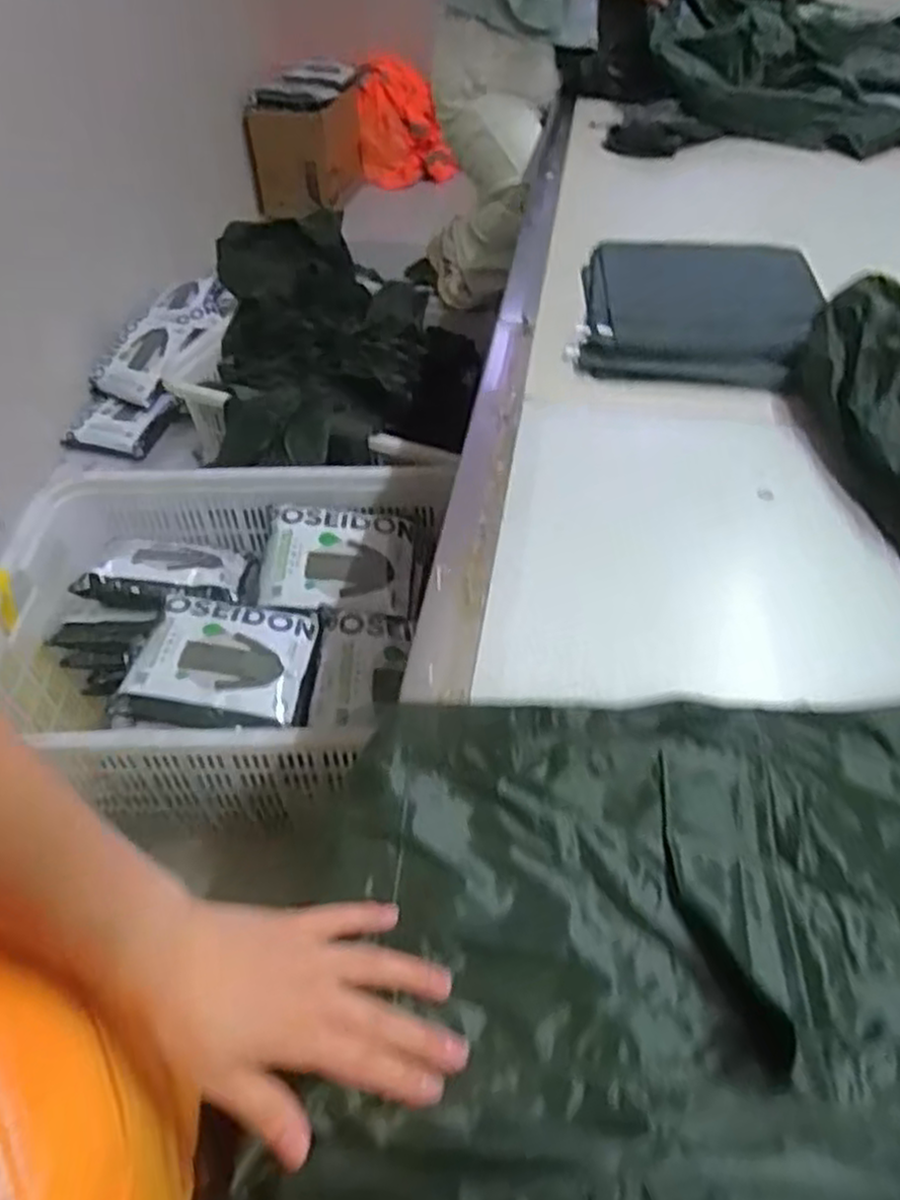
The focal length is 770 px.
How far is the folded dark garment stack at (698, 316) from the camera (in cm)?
93.7
